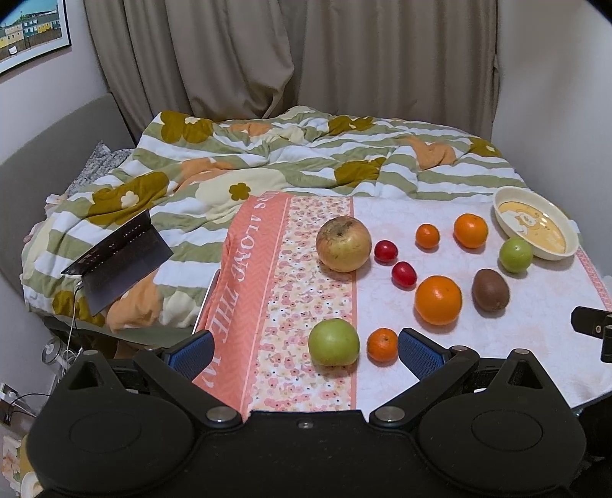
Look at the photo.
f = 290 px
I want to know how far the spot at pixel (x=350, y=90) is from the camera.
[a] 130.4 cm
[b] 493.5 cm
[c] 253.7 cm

[a] 130.4 cm

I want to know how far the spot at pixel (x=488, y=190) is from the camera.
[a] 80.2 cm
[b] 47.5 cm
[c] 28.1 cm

[a] 80.2 cm

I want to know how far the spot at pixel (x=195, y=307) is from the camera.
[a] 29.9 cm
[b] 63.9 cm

[b] 63.9 cm

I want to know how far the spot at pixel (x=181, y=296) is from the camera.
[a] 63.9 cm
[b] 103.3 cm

[a] 63.9 cm

